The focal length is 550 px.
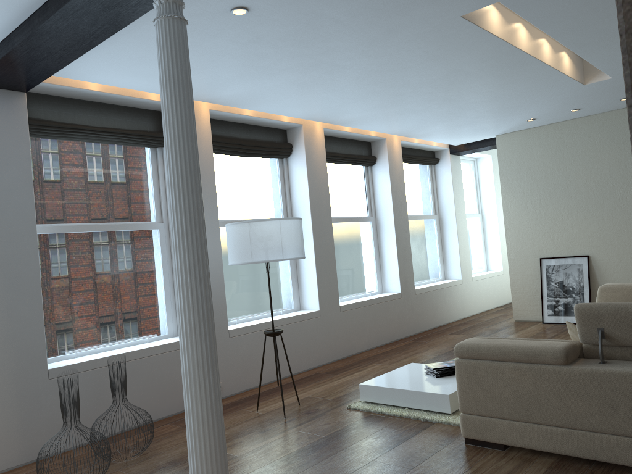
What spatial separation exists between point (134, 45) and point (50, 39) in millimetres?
618

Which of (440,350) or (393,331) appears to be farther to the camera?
(393,331)

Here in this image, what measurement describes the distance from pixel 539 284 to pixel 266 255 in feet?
18.0

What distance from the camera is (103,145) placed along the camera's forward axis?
17.2 feet

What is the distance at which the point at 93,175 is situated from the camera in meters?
5.14

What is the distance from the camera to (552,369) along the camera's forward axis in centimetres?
334

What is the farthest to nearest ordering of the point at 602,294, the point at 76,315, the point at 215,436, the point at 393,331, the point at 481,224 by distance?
the point at 481,224 > the point at 393,331 > the point at 602,294 > the point at 76,315 > the point at 215,436

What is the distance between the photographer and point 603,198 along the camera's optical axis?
7.81 meters

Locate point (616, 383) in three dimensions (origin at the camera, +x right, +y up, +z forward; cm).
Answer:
(171, -83, 311)

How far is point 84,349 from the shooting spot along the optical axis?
4.85 metres

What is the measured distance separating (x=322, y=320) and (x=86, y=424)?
3066 millimetres

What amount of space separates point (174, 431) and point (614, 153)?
6808 mm

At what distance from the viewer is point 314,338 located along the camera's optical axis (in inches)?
263

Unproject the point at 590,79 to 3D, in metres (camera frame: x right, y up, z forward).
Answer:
(3.07, 1.76, 6.12)

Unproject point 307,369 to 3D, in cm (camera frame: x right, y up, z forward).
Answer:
(-11, -158, 653)

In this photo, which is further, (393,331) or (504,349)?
(393,331)

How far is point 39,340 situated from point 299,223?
2.30 metres

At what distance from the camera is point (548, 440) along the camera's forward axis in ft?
11.1

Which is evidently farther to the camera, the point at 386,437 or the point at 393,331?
the point at 393,331

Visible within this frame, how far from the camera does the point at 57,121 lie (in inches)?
190

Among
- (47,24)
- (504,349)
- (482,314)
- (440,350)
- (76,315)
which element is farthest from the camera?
(482,314)

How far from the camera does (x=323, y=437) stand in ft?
13.7

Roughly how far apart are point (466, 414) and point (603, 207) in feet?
17.6
